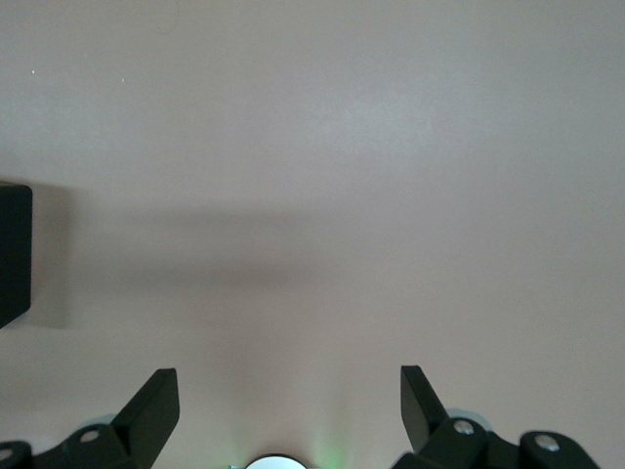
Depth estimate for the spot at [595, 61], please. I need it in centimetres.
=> 56.1 cm
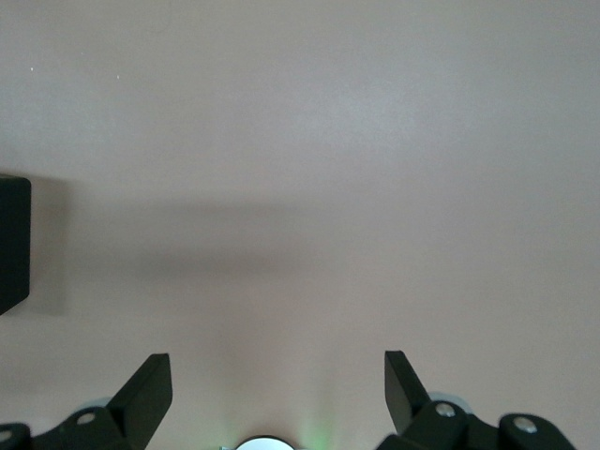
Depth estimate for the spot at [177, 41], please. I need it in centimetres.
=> 56.9 cm
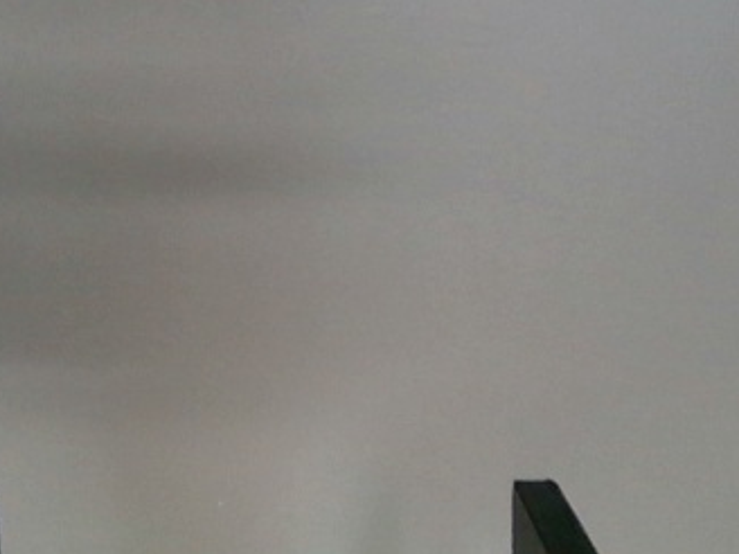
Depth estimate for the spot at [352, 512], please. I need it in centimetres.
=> 67.5 cm
